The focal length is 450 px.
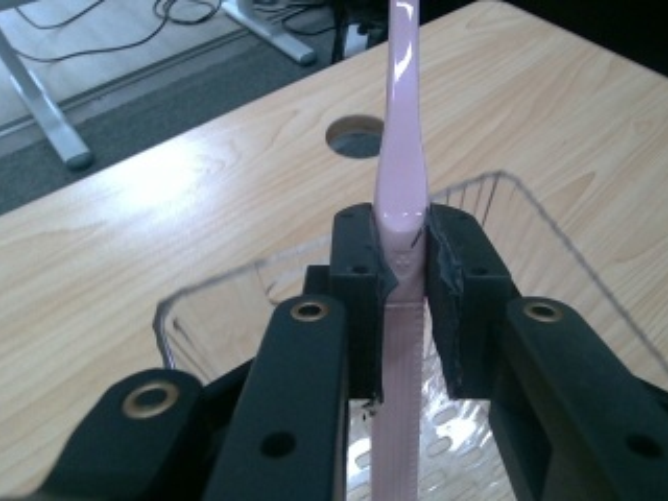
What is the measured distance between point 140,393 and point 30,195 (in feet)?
4.289

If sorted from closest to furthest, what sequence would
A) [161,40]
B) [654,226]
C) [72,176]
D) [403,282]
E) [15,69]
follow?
[403,282]
[654,226]
[72,176]
[15,69]
[161,40]

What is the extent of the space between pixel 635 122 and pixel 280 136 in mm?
268

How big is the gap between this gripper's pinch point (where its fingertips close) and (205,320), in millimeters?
56

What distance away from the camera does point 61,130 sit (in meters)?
1.249

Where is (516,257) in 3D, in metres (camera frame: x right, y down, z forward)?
(0.060, 0.002, 0.144)

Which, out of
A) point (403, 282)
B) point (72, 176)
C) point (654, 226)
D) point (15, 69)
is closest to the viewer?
point (403, 282)

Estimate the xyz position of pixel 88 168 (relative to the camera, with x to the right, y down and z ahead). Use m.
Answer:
(-0.624, -0.211, 1.209)

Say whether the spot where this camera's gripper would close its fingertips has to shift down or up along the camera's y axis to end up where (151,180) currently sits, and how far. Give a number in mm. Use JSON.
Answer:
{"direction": "up", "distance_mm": 48}

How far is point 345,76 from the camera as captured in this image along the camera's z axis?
0.373m

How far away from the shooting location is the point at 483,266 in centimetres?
7.9

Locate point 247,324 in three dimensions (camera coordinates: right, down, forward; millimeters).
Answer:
(-25, 21, 133)

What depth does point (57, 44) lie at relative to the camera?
155.5cm

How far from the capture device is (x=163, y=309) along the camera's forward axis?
0.369 feet

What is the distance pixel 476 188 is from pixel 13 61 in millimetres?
1512

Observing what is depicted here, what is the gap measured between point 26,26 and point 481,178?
78.39 inches

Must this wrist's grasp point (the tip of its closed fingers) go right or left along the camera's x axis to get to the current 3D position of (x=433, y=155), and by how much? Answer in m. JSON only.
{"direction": "right", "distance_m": 0.050}

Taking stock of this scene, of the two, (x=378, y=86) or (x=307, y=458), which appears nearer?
(x=307, y=458)

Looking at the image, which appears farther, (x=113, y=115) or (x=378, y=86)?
(x=113, y=115)

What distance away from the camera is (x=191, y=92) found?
1383mm

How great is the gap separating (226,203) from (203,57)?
4.555 ft

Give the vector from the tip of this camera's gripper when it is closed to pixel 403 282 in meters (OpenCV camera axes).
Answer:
(-0.004, 0.005, -0.012)

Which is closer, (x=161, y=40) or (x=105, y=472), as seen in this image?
(x=105, y=472)

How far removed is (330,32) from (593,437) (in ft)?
5.606

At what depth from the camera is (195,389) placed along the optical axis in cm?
6.4

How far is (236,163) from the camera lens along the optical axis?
0.314 m

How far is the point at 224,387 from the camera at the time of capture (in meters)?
0.071
